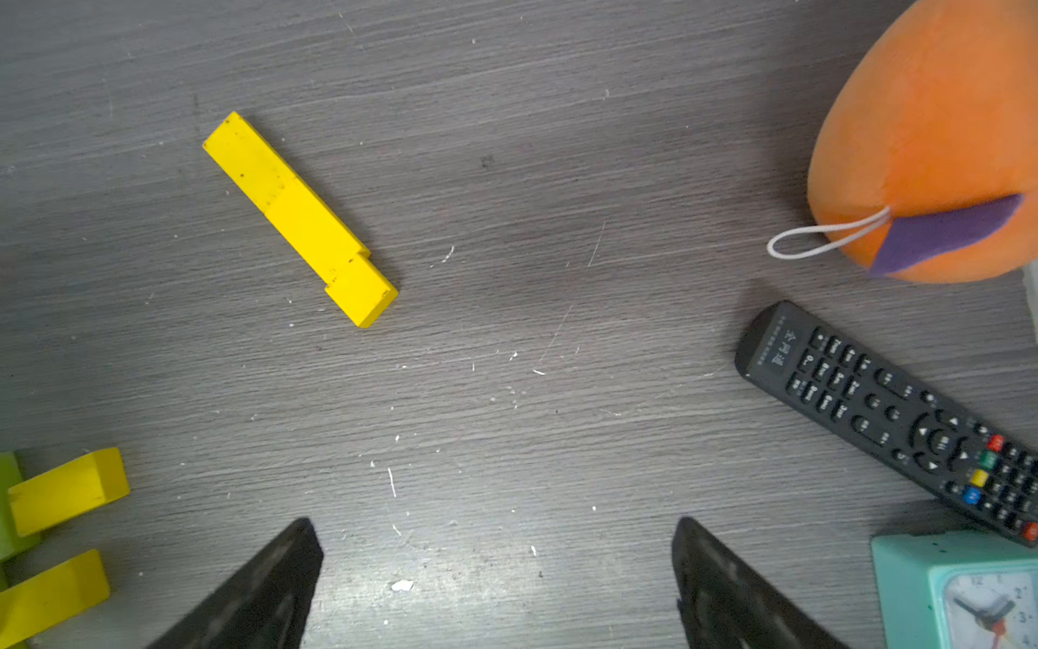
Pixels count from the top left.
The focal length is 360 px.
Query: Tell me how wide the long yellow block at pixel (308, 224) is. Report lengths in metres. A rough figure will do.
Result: Maybe 0.03 m.
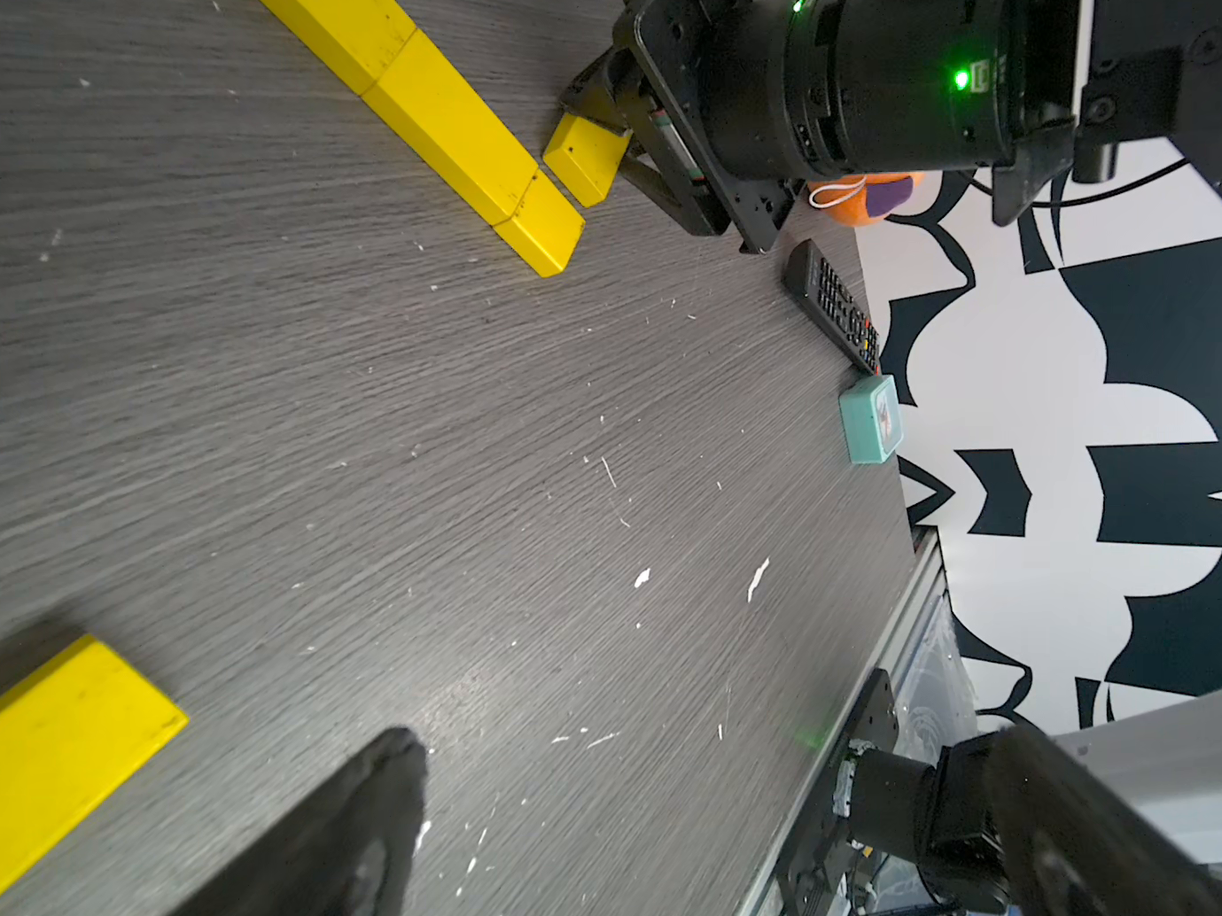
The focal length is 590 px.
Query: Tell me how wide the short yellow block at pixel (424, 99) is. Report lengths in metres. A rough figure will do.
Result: Maybe 0.03 m.
